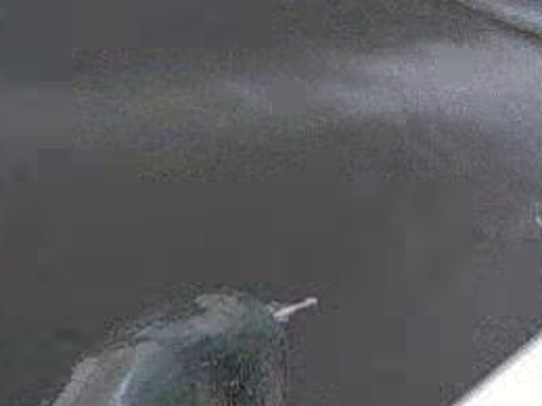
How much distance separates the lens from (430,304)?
215mm

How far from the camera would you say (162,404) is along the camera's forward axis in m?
0.072

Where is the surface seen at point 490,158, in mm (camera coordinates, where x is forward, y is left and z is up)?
(253, -66, 14)

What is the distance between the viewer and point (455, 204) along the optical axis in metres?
0.242

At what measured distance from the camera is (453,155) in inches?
10.11

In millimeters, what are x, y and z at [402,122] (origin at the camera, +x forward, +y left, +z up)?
(272, -42, 26)

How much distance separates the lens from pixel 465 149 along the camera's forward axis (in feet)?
0.845

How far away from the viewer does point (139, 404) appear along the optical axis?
0.233 ft

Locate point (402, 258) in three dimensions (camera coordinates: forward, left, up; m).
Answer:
(0.230, -0.036, -0.015)

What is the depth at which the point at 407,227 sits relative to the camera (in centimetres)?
23.8

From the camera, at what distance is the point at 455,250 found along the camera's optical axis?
228 mm

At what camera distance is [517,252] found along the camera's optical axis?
0.223m
